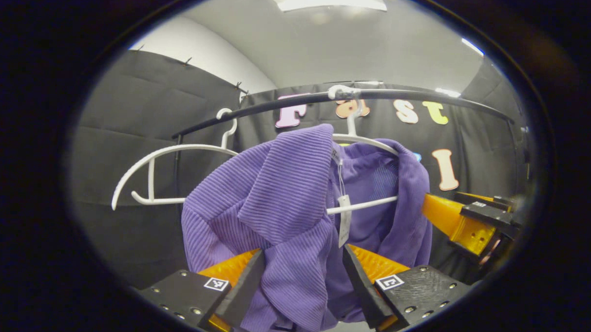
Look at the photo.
Give the depth of the black rail located at (400, 94) relative to the camera. (in mm) Answer: 180
What's the camera depth reading for the spot at pixel (381, 152)? (in mm) Answer: 222
Find the depth of the purple ribbed shirt located at (279, 207). (in mm) Answer: 123
Compared with the spot at pixel (290, 147), is the spot at pixel (286, 100) closer to the camera? Return a boolean. Answer: False
Is the spot at pixel (386, 172) further back in the scene than the spot at pixel (181, 171)? Return a boolean. Answer: False
Nearer to camera: the spot at pixel (295, 186), or the spot at pixel (252, 64)? Answer: spot at pixel (295, 186)
